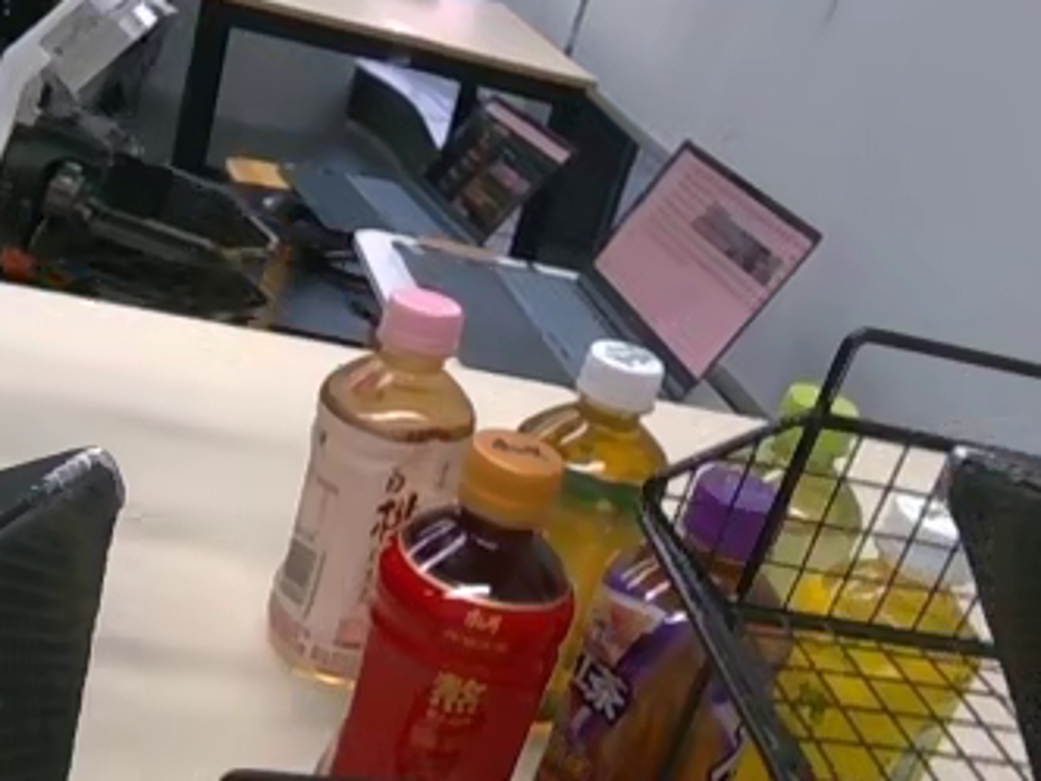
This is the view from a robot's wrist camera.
**If a portrait-mode effect kept the foreground crisp and blurred the background, which of the laptop or the pink cap at (424, 321) would end up sharper?**
the pink cap

**Rotate the picture 270 degrees clockwise. Does the gold cap at (515, 468) end up above or below the laptop?**
below

**If one sentence says the laptop is not left of centre and another says the laptop is not right of centre, which sentence is wrong, the second or the first?**
the second

**To stretch a string straight from the camera to one object, which needs the shorter string, the gold cap at (515, 468) or the laptop?**
the gold cap

